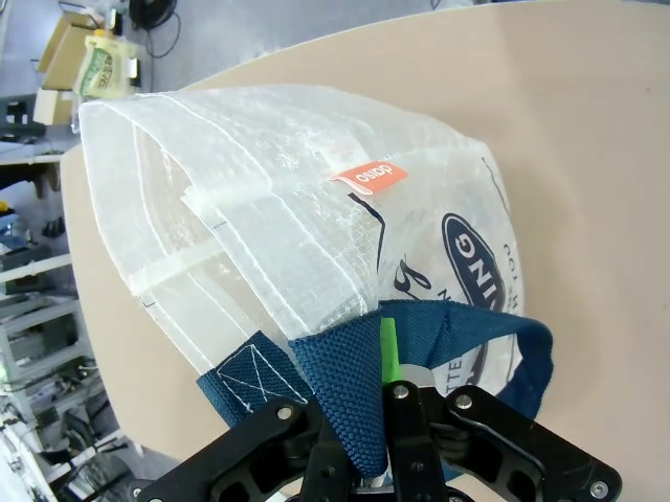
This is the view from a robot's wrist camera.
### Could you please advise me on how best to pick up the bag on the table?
Lift it by its fabric straps.

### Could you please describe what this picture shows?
A black robotic gripper holds the blue strap of a translucent white bag lying on a tan table, with a cluttered workspace in the background.

### How far does the surface at (105, 477) sit from the navy strap at (345, 388)? Roughly is fine. Use a full sentence.
The actual distance between the navy strap at (345, 388) and the surface at (105, 477) is close to 13 feet.

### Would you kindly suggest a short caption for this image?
Gripper grasping a bag's strap

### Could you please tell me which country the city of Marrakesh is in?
Marrakesh is in Morocco.

### So how far away from us is the surface at (39, 183) in this picture? Roughly is fine. Use a full sentence.
Relative to the camera, the surface at (39, 183) sits at a depth of 7 feet.

### Of the surface at (59, 35) and the navy strap at (345, 388), which has the smaller depth? Use a full sentence.
Between the surface at (59, 35) and the navy strap at (345, 388), the one closer to the camera is the navy strap at (345, 388).

### Is the surface at (85, 427) nearer the camera than the surface at (105, 477) is? Reply YES or NO.
YES

